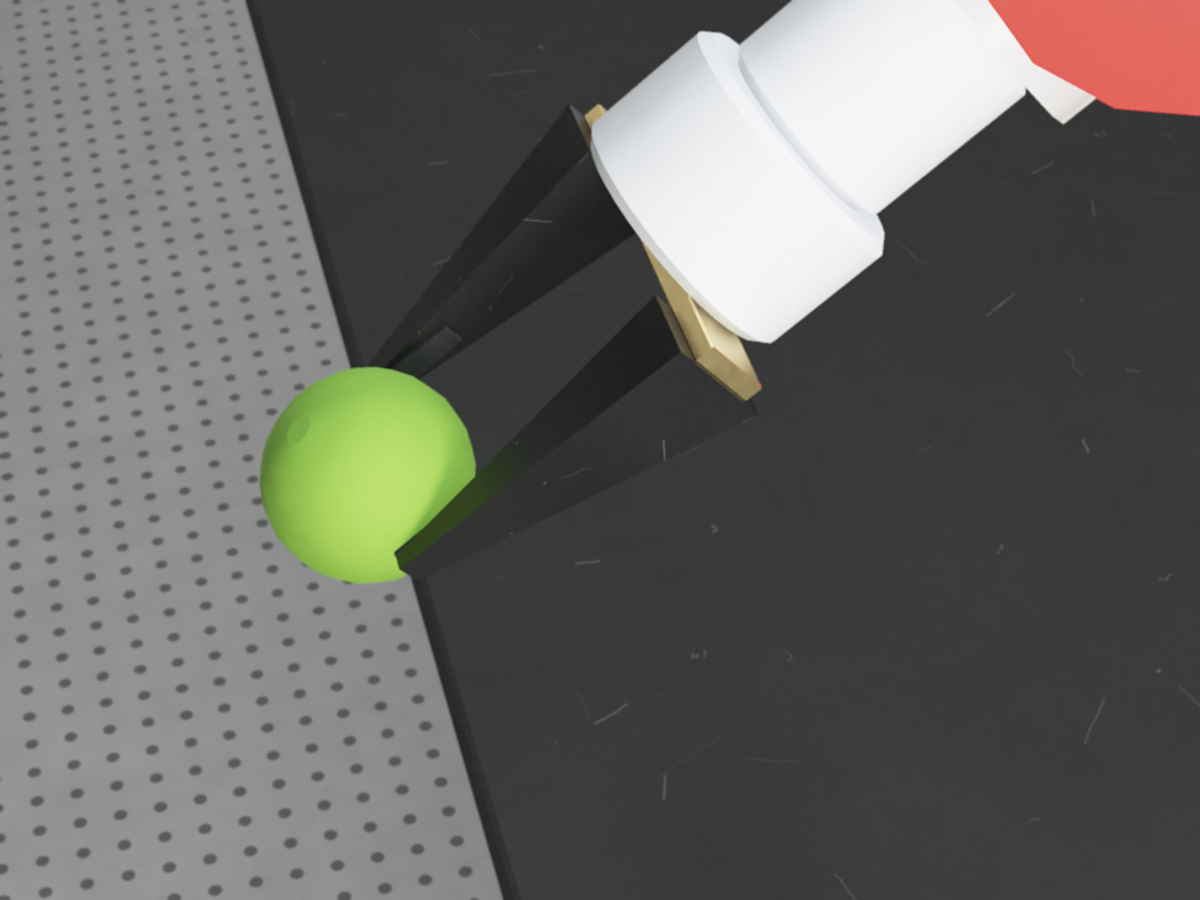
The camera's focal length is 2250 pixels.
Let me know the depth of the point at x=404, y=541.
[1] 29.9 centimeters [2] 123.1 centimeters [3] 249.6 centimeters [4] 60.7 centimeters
4
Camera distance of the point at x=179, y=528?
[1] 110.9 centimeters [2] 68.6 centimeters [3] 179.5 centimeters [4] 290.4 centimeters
3
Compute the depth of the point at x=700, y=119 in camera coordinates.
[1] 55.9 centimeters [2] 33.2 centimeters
1
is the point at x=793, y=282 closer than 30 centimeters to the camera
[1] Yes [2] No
2
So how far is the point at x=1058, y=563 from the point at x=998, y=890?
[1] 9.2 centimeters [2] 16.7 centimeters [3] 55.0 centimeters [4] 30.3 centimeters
2
